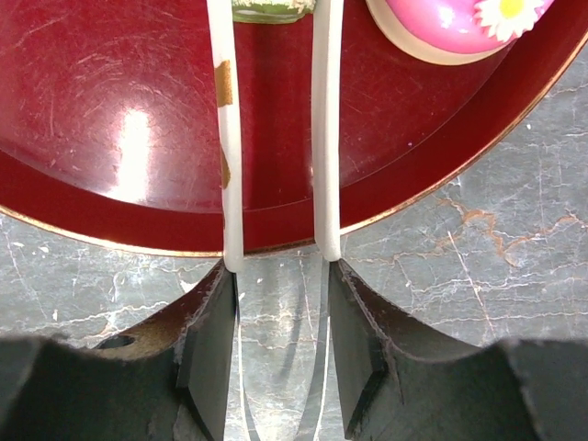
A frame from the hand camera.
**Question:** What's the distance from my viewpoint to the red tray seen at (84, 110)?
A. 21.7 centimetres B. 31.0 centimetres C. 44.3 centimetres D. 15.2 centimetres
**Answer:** D

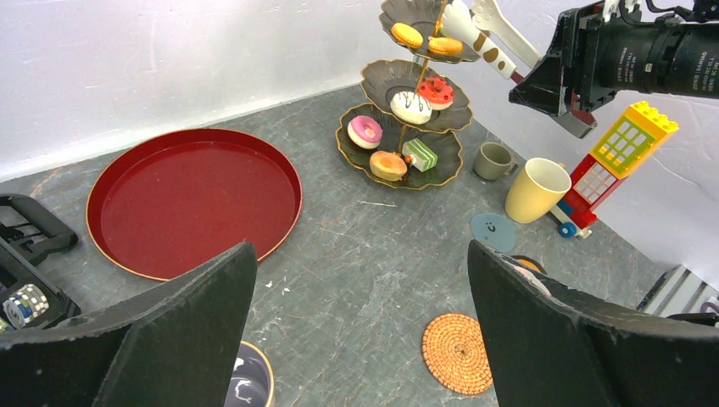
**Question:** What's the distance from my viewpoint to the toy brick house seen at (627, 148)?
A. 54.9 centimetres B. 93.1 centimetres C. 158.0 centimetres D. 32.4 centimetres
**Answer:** A

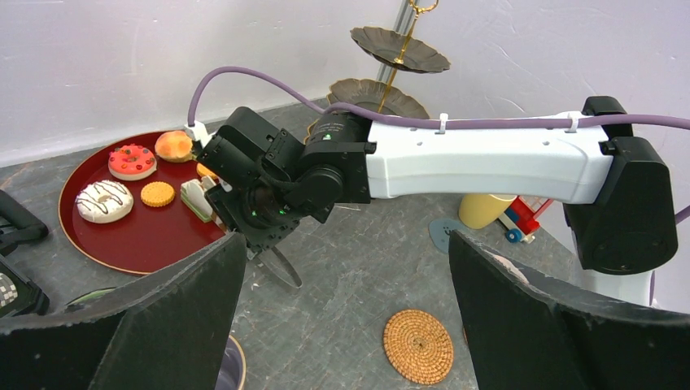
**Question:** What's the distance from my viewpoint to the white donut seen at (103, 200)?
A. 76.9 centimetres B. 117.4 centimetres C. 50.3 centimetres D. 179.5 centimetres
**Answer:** C

